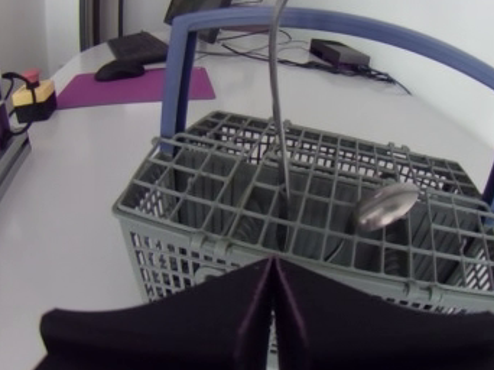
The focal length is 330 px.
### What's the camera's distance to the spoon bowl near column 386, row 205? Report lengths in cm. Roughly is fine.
That's 15 cm.

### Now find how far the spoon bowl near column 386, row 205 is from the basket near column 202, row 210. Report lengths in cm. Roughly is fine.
Looks like 9 cm.

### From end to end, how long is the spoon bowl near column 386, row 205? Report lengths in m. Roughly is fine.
around 0.04 m

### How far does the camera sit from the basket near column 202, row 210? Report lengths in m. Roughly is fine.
The camera is 0.16 m from the basket near column 202, row 210.

